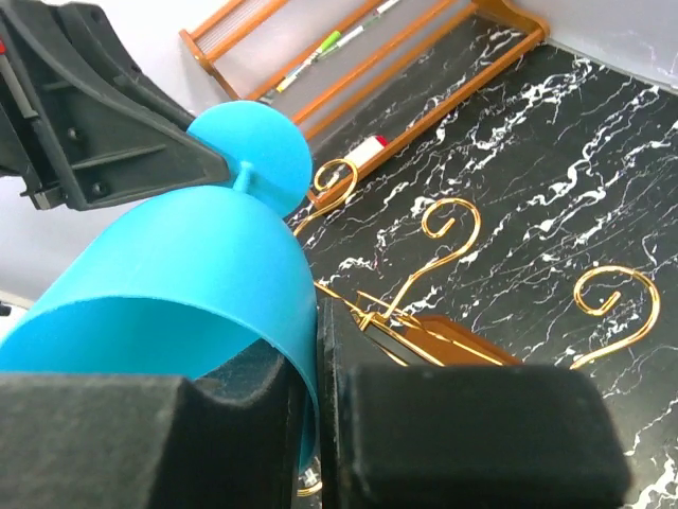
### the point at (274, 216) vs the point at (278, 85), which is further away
the point at (278, 85)

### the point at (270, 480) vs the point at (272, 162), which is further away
the point at (272, 162)

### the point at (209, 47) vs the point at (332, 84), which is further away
the point at (332, 84)

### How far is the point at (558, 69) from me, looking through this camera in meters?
roughly 0.662 m

